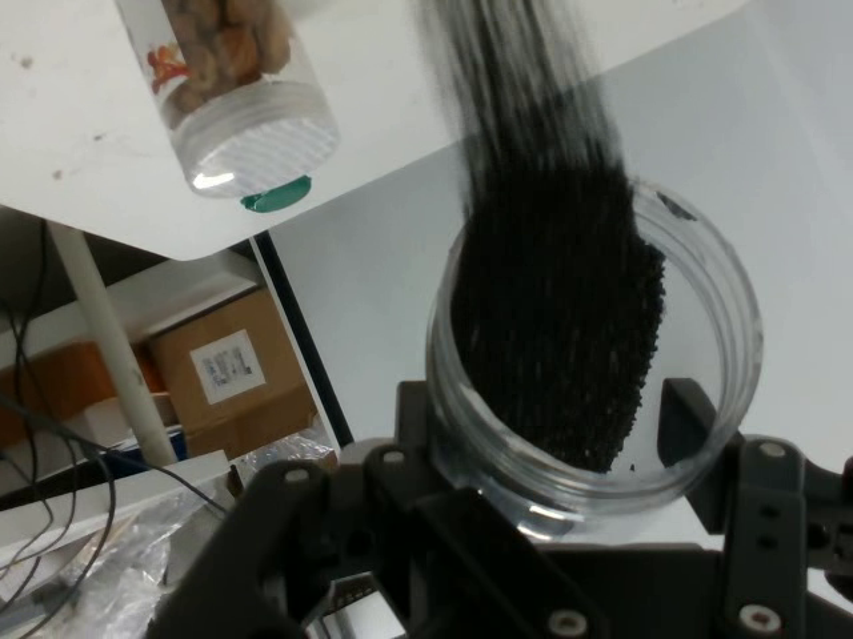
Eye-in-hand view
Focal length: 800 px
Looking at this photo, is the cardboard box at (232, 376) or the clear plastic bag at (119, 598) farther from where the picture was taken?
My answer is the clear plastic bag.
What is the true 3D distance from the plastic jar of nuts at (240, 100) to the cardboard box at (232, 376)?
102.9 centimetres or so.
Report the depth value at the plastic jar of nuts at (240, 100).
I'd estimate 30.1 centimetres.
